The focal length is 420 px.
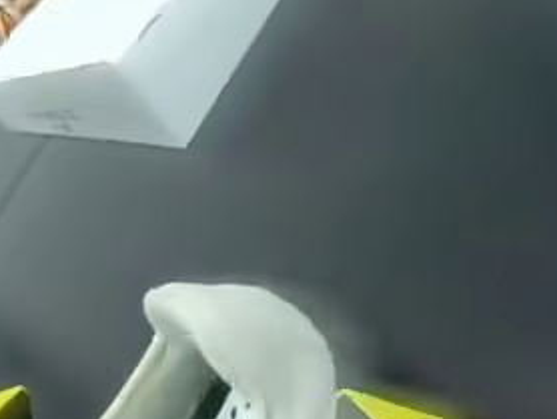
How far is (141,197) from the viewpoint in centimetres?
33.8

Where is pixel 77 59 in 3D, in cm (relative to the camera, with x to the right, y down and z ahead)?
(-16.1, -13.0, 30.9)

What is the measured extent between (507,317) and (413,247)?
6.8 cm

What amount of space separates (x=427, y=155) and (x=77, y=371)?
288 mm

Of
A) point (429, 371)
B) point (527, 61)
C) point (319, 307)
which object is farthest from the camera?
point (527, 61)

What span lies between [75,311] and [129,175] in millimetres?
130

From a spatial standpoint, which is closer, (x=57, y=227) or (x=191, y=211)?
(x=191, y=211)

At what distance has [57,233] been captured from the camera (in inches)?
14.25

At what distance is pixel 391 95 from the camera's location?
29.4 cm

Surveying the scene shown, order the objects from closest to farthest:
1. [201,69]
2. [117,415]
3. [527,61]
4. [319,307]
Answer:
1. [117,415]
2. [319,307]
3. [527,61]
4. [201,69]

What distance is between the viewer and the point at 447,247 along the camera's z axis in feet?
0.740

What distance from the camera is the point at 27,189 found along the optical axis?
430mm

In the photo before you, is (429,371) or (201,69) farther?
(201,69)

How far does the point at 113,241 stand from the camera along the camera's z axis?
12.79 inches

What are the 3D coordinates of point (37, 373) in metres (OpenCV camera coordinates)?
(-0.191, 0.133, 0.283)

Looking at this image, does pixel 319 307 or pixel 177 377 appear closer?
pixel 177 377

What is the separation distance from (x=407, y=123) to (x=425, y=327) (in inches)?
5.42

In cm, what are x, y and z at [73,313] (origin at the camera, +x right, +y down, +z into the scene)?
(-16.2, 8.3, 30.2)

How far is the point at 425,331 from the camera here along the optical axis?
207mm

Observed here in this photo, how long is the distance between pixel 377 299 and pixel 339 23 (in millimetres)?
255

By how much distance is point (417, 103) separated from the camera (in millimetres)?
283

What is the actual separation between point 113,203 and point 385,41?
272mm

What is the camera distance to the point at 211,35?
1.133ft
